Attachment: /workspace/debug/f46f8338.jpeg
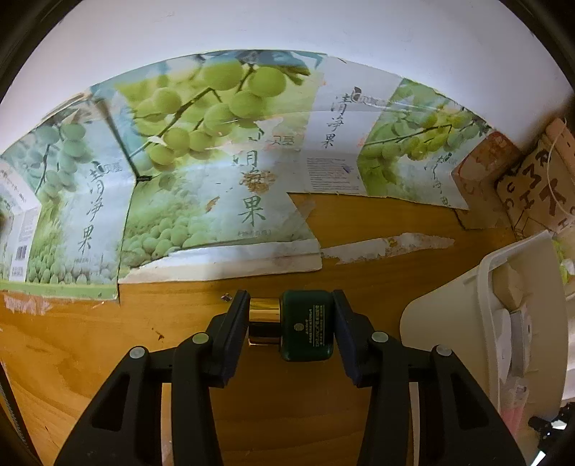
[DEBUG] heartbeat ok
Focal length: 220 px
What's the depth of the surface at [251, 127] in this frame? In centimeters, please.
approximately 15.0 cm
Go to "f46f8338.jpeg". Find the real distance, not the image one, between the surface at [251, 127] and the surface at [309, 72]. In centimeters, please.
approximately 6.1 cm
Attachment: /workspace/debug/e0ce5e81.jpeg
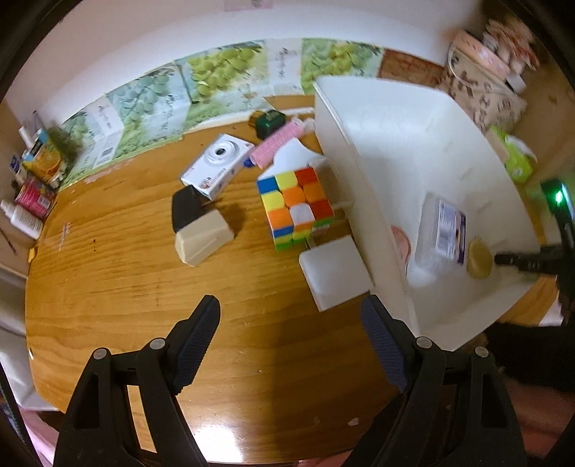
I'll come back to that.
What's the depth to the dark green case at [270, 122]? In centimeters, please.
approximately 25.1 cm
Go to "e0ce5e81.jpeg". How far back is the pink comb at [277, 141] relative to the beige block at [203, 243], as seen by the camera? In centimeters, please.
approximately 5.9 cm
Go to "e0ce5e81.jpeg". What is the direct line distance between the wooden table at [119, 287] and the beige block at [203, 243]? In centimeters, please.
approximately 14.2 cm
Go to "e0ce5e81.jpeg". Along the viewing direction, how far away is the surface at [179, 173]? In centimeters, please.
approximately 26.9 cm
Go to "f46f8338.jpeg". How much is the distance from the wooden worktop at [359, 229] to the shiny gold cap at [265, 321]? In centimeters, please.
approximately 11.3 cm
